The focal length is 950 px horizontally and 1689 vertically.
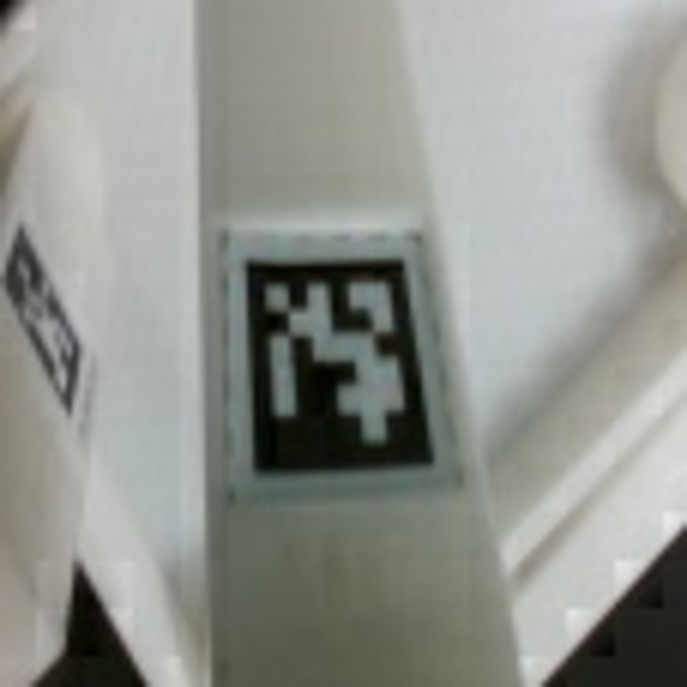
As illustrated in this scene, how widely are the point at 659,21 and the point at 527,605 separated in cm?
10.4

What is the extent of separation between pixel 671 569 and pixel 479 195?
106 mm

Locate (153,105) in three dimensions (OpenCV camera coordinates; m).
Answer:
(-0.053, -0.037, 0.265)

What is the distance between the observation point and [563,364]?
299mm

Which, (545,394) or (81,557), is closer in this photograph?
(81,557)

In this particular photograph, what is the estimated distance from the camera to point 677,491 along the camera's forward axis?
11.16 inches

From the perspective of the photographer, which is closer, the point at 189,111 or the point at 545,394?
the point at 189,111

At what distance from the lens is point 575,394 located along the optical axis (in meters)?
0.30

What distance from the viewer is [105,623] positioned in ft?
0.98

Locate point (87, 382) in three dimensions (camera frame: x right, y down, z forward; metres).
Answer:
(-0.056, 0.005, 0.208)

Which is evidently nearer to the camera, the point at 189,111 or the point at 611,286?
the point at 189,111

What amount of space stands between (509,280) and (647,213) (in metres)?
0.04

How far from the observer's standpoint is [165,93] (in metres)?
0.26

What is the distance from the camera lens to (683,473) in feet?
0.93

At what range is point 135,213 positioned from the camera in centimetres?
27.0

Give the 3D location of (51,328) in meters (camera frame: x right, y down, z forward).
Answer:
(-0.061, -0.002, 0.199)

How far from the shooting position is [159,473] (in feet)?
0.95

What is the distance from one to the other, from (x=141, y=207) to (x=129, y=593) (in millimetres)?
62

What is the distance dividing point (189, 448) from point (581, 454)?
0.12 metres

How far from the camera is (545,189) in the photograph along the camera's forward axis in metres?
0.28

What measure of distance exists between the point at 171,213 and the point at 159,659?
7.3 cm
